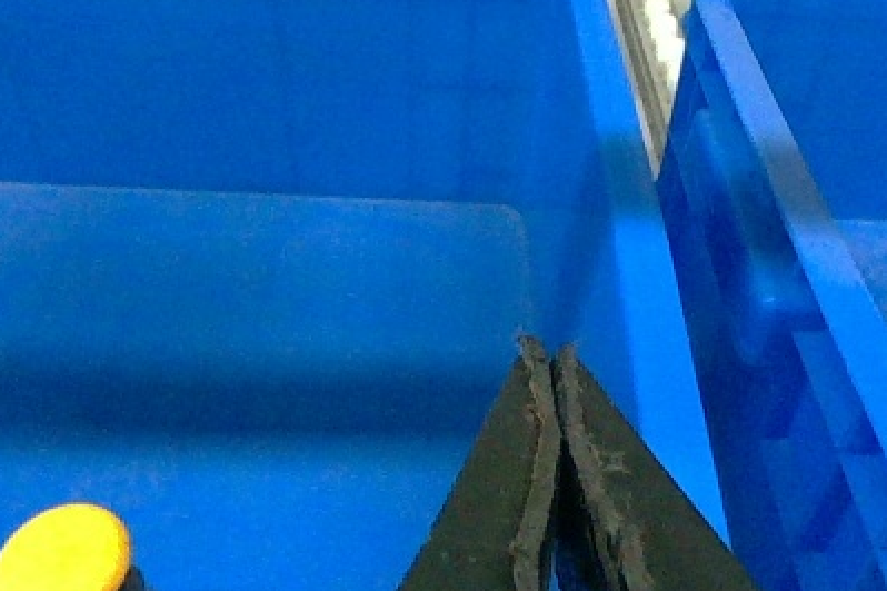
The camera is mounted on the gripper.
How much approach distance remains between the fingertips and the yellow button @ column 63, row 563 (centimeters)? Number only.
9.0
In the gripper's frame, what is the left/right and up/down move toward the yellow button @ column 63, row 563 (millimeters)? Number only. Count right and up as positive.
(-125, -152)
